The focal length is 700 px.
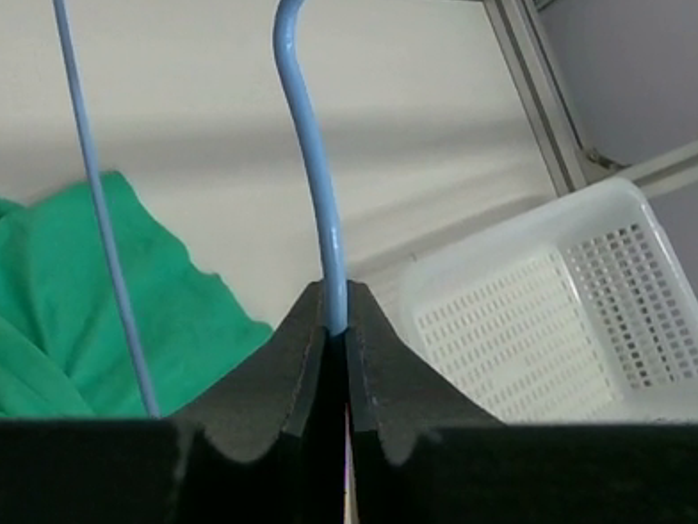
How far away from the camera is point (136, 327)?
48.5 centimetres

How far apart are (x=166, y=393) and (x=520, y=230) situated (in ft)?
1.045

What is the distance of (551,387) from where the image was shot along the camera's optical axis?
2.317 feet

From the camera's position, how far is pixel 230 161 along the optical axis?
585 mm

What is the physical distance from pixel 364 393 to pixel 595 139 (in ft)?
2.886

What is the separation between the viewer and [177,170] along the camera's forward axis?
55.7cm

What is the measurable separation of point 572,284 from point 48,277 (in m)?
0.531

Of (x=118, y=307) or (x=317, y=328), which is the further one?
(x=118, y=307)

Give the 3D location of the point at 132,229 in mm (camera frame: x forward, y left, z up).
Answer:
(514, 160, 25)

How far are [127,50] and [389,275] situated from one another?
29.7 cm

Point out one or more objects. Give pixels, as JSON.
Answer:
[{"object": "bare blue hanger", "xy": [296, 82]}]

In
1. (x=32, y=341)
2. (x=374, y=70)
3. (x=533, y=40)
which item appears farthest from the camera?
(x=533, y=40)

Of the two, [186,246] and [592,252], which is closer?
[186,246]

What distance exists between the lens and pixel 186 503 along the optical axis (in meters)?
0.033

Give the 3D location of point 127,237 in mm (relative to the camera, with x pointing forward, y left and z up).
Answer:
(510, 163, 18)

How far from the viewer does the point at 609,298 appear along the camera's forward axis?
0.739 meters

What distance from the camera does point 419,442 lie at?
35mm

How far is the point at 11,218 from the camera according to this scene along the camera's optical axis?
18.05 inches
